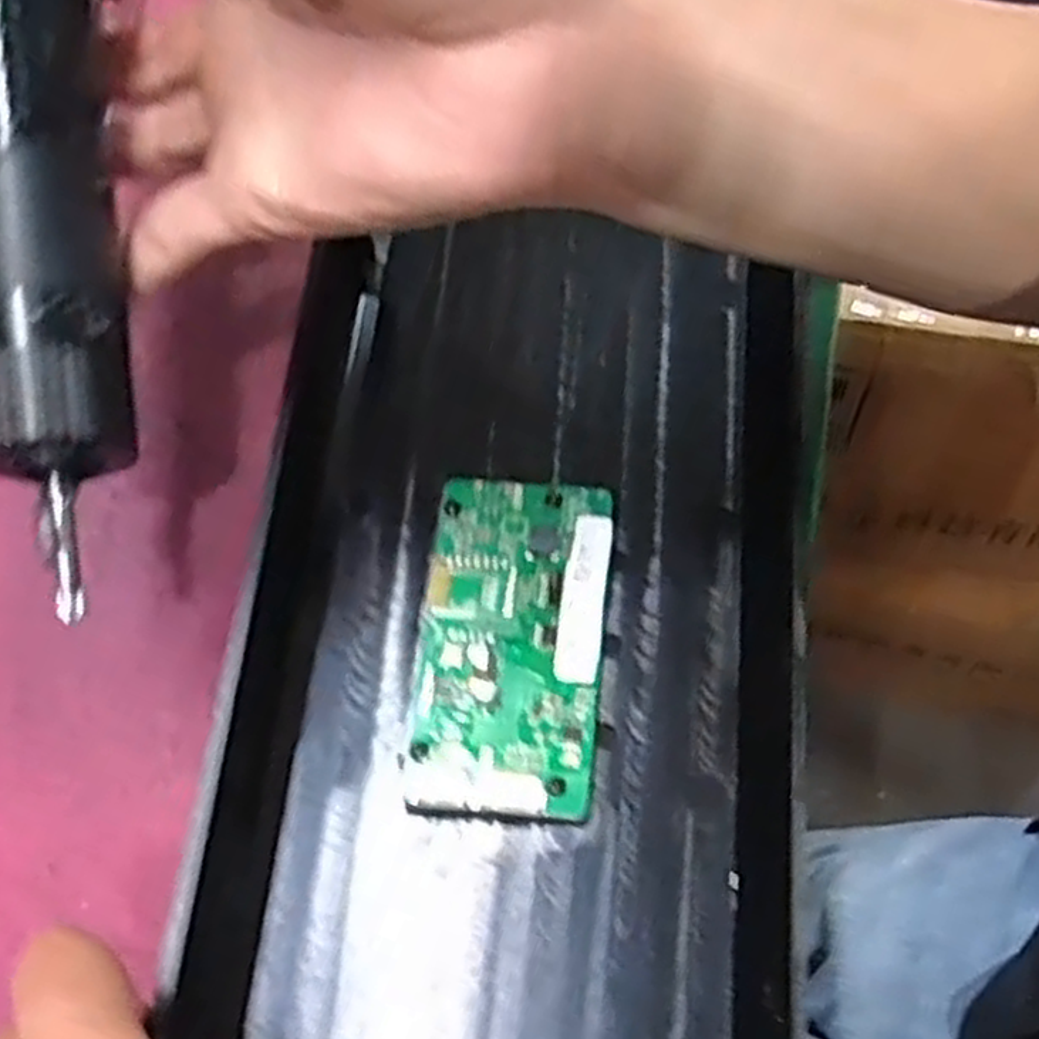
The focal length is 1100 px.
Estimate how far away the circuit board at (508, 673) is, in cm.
29.4
